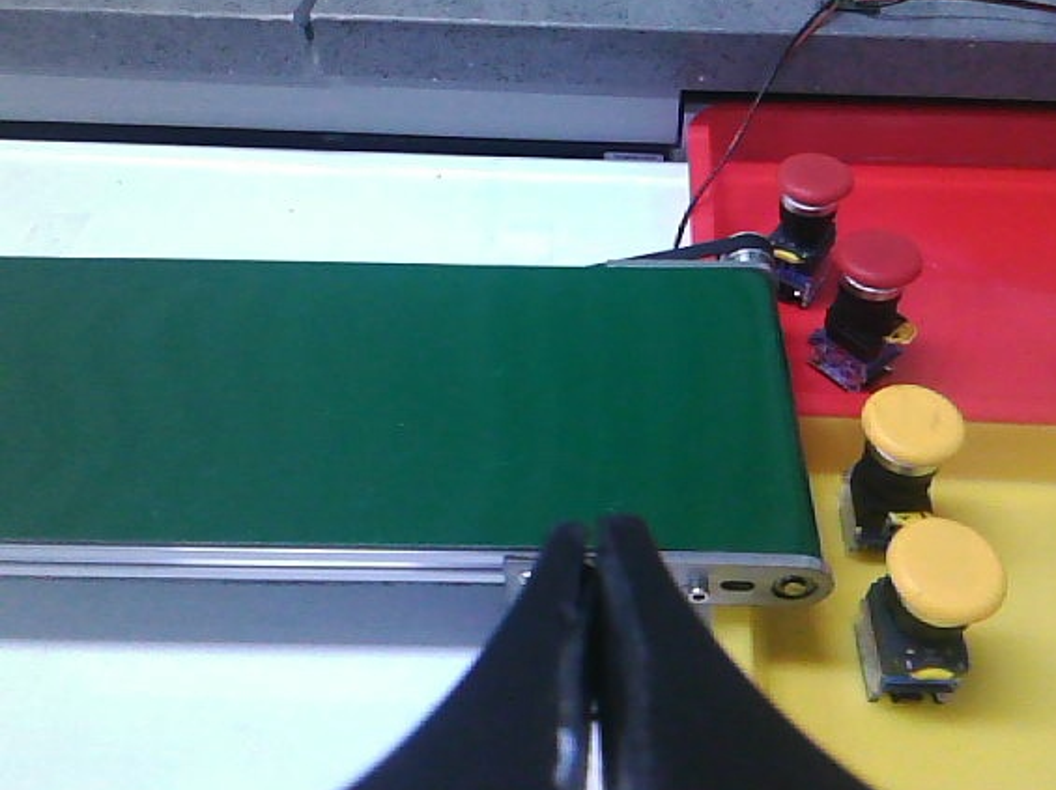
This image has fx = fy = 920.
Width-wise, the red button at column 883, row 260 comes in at 38 millimeters.
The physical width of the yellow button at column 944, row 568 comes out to 36 millimeters.
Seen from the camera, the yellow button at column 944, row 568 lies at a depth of 303 millimeters.
